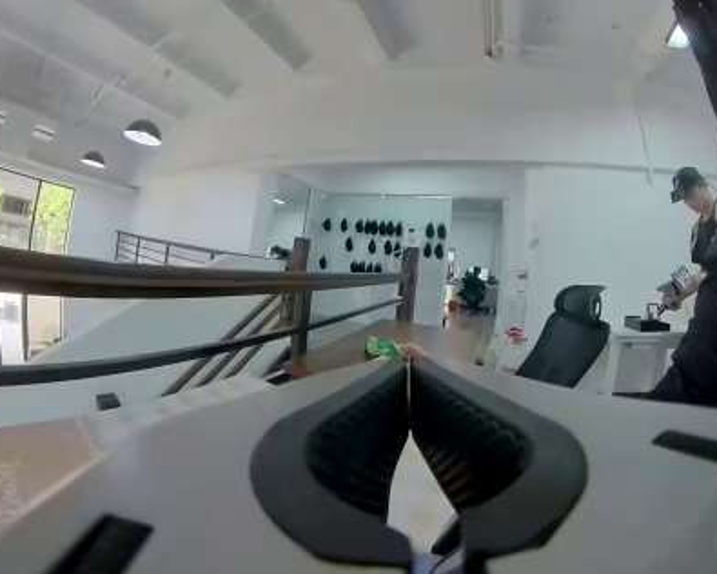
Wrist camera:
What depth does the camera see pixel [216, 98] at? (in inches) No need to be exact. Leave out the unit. 153
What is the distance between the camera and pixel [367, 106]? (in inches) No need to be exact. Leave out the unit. 107
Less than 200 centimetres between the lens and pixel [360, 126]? no
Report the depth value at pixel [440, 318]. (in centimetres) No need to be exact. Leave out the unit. 439
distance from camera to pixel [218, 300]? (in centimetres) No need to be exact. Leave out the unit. 246
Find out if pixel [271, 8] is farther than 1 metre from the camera yes
